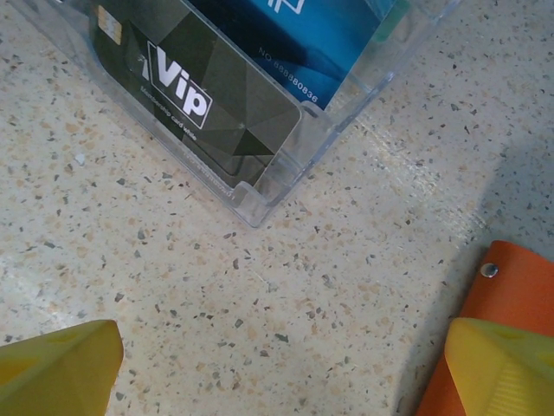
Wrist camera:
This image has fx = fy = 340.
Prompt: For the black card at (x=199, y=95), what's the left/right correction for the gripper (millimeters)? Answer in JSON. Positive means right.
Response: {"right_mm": -28}

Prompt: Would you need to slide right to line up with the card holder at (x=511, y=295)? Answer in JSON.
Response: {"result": true}

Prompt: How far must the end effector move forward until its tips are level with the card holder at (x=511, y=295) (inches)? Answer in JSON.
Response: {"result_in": 1.4}

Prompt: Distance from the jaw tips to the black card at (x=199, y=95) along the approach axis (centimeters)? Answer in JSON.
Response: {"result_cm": 5.1}

